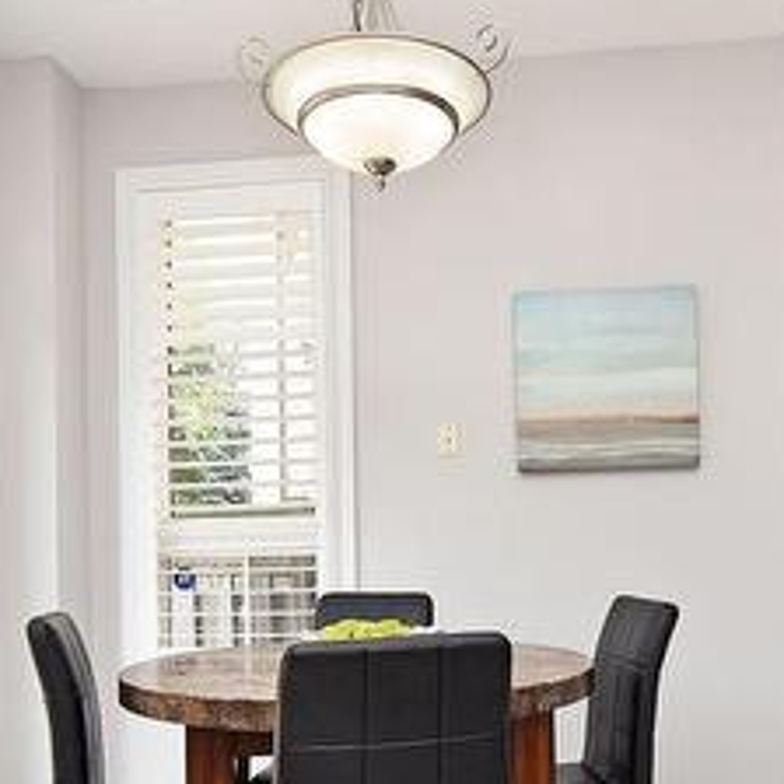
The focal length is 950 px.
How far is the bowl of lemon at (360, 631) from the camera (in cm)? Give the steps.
Edge pixels: (315, 631), (420, 631)
Physical size ≈ 24.4 cm
Size in the image = 420 − 315 = 105 px
Depth = focal length × physical size / size in the image = 950 × 24.4 / 105 = 220.8 cm
